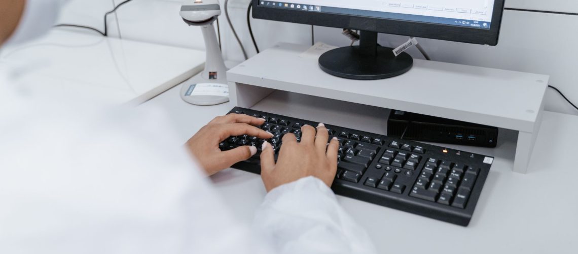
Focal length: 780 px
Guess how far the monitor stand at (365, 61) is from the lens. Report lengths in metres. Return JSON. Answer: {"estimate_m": 1.48}
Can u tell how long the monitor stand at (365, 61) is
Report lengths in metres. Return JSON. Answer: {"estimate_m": 0.18}
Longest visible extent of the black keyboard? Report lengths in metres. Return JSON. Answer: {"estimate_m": 0.41}
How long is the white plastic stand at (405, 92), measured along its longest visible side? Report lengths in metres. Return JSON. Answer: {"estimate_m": 0.56}
